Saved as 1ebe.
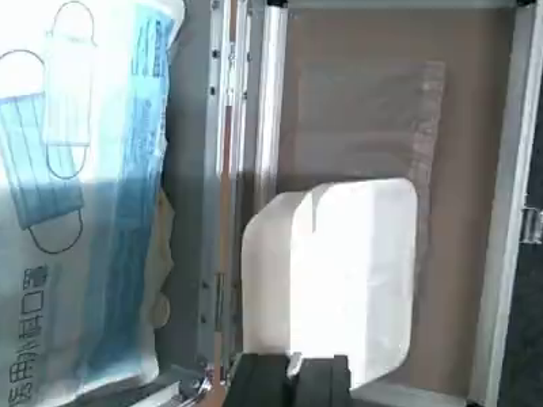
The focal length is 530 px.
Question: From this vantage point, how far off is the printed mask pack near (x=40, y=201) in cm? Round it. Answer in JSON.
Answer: {"value_cm": 24}

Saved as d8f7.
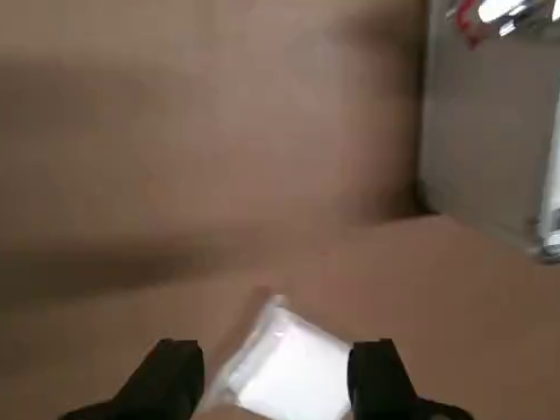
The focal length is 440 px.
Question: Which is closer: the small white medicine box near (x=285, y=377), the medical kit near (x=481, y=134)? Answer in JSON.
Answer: {"value": "medical kit"}

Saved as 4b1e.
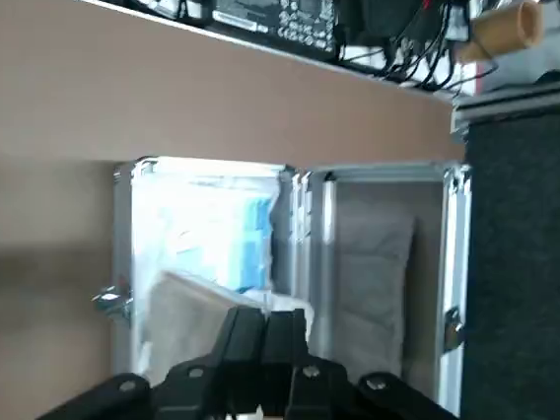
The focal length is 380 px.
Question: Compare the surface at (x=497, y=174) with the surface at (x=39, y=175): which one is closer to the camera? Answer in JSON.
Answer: {"value": "surface at (x=39, y=175)"}

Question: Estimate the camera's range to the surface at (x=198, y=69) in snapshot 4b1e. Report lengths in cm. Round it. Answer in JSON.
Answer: {"value_cm": 46}

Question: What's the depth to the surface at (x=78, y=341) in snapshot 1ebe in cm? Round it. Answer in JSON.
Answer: {"value_cm": 28}

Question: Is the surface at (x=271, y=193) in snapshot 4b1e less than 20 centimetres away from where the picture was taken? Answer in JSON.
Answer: {"value": false}

